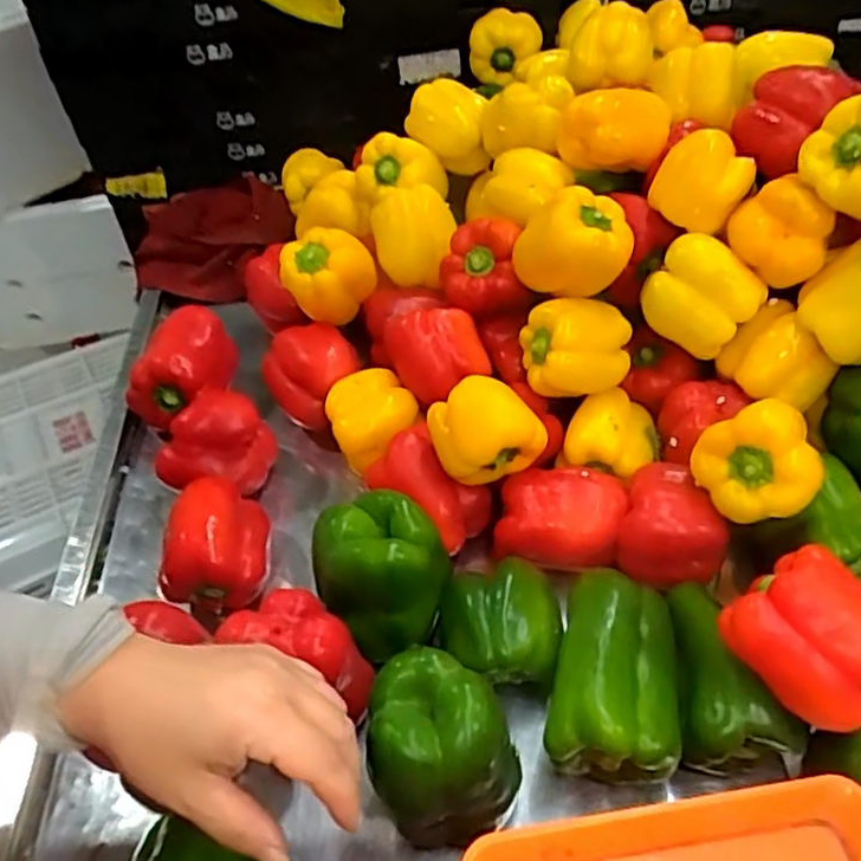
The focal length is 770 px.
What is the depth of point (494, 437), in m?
0.545
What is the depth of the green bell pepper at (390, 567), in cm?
52.5
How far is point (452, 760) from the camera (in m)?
0.414
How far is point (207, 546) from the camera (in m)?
0.546
